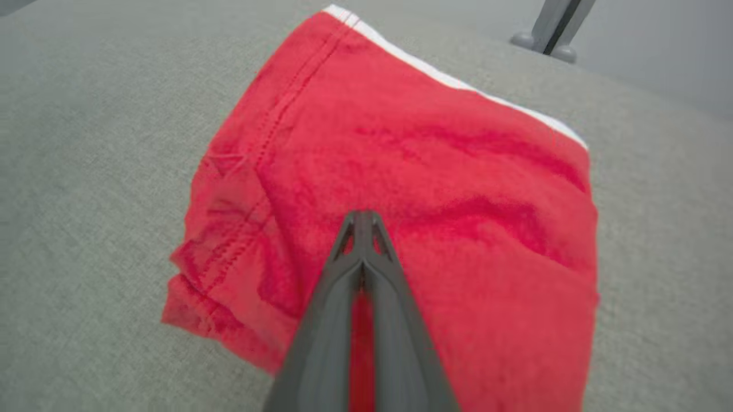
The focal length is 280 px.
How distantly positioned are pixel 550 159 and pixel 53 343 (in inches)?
9.21

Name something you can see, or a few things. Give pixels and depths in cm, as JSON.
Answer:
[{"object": "garment", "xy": [457, 189], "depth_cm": 10.4}]

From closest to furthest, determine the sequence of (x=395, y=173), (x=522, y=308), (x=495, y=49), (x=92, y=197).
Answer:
(x=522, y=308) → (x=395, y=173) → (x=92, y=197) → (x=495, y=49)

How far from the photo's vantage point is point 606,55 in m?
0.433

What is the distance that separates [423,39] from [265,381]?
0.275m

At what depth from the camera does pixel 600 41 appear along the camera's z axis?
42.3cm

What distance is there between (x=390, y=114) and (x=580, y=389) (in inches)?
4.48

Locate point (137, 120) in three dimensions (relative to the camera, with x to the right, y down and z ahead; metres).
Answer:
(-0.150, -0.055, 0.182)

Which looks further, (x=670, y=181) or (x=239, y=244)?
(x=670, y=181)

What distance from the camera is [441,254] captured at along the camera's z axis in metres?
0.097

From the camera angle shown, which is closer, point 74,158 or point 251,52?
point 74,158

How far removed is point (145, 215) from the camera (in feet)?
0.480

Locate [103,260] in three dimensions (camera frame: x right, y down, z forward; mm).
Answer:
(-130, 29, 136)

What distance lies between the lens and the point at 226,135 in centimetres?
11.5

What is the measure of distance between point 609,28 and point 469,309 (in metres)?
0.556

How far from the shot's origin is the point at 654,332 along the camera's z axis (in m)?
0.116

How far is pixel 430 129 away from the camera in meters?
0.114

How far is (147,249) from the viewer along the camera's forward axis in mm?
137
